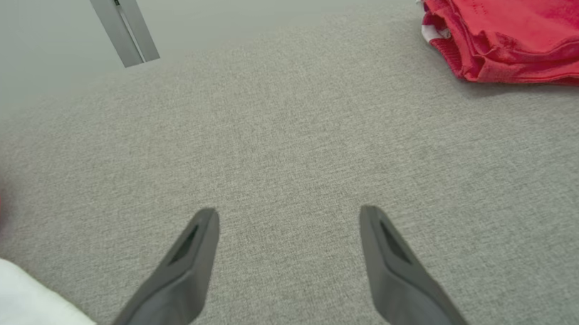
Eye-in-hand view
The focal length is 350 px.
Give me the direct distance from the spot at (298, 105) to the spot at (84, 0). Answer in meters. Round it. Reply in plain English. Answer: In the real scene, the spot at (298, 105) and the spot at (84, 0) are separated by 0.59 m, point to point.
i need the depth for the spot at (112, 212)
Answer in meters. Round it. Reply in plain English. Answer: From the lens, the spot at (112, 212) is about 0.21 m away.
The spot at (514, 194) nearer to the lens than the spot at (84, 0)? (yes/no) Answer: yes
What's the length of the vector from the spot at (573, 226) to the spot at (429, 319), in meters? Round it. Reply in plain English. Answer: In the real scene, the spot at (573, 226) and the spot at (429, 319) are separated by 0.14 m, point to point.
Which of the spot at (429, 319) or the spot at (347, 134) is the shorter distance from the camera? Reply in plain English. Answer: Of the spot at (429, 319) and the spot at (347, 134), the one in front from the camera's view is the spot at (429, 319).
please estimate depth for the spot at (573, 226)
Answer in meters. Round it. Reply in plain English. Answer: The estimated depth of the spot at (573, 226) from the camera is 0.17 m.
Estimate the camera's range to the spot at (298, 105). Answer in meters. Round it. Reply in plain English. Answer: From where the picture was taken, the spot at (298, 105) is about 0.27 m away.
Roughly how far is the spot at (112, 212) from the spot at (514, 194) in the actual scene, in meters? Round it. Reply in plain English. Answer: The vector from the spot at (112, 212) to the spot at (514, 194) has a length of 0.23 m.
